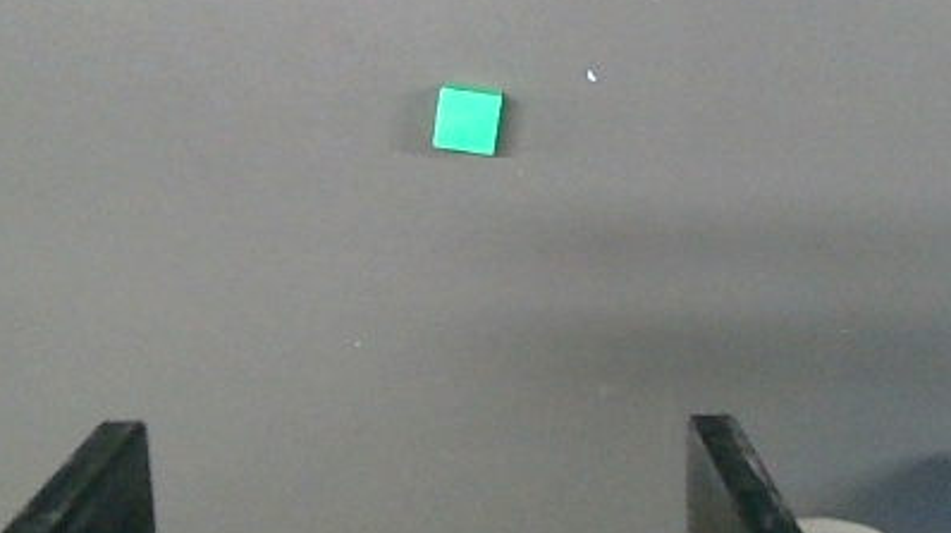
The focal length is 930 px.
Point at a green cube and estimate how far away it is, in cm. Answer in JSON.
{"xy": [464, 108], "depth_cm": 54.8}
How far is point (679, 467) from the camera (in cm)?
59.4
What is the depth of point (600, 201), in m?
0.574
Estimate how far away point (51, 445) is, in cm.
60.2
